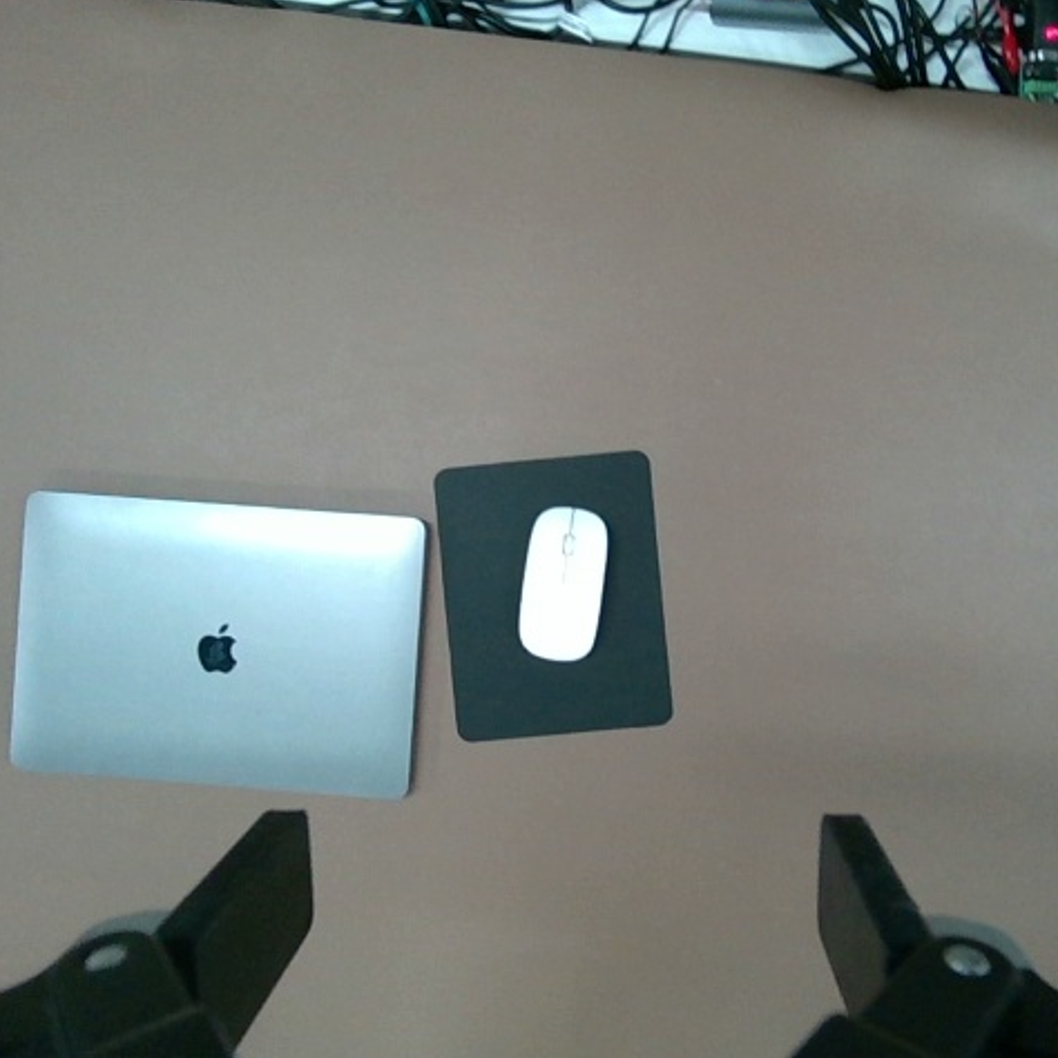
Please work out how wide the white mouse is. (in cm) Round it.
6cm

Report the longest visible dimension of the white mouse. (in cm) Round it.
11cm

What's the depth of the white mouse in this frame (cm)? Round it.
64cm

